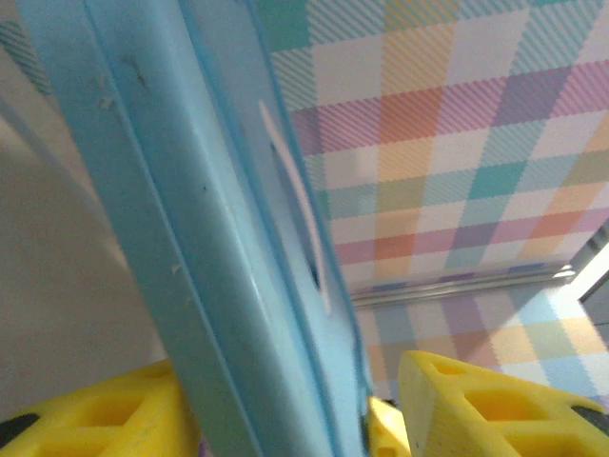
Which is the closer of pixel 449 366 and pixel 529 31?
pixel 449 366

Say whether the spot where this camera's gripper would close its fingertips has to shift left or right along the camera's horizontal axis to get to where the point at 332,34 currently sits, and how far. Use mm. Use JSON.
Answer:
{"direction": "right", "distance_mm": 39}

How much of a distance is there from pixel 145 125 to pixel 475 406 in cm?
7.7

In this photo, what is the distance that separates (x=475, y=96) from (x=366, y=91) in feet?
0.528

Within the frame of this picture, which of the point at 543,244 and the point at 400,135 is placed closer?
the point at 400,135

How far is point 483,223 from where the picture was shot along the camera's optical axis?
30.81 inches

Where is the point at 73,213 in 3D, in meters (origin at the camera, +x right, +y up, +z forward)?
(-0.145, 0.010, 0.238)

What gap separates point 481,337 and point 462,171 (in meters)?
0.477

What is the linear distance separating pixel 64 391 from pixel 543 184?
0.790 meters

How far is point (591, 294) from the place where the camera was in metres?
2.740

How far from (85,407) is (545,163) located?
0.763m

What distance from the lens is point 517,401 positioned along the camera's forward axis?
6.8 centimetres

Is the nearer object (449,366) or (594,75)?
(449,366)

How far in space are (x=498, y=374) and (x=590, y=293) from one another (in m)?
3.389

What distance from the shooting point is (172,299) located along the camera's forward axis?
6.3 centimetres

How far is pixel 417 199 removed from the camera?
702mm

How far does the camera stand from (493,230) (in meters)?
0.809

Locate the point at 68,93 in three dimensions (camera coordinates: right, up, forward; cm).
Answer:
(-3.5, 2.1, 5.6)

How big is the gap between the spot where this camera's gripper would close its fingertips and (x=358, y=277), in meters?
0.852

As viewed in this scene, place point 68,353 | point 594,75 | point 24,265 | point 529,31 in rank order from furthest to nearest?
point 594,75
point 529,31
point 68,353
point 24,265

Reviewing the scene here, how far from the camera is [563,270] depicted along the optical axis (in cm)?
95.8

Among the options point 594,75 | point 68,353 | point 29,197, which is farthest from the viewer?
point 594,75

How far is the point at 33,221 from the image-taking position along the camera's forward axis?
9.35 inches

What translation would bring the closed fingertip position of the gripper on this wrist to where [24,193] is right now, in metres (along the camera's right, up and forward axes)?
(-0.163, 0.056, 0.125)

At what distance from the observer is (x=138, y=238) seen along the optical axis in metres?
0.061

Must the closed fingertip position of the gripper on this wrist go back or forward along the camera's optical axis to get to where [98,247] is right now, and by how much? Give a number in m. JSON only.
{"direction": "forward", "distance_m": 0.176}

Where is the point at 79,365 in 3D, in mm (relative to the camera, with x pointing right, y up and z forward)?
(-186, -114, 313)
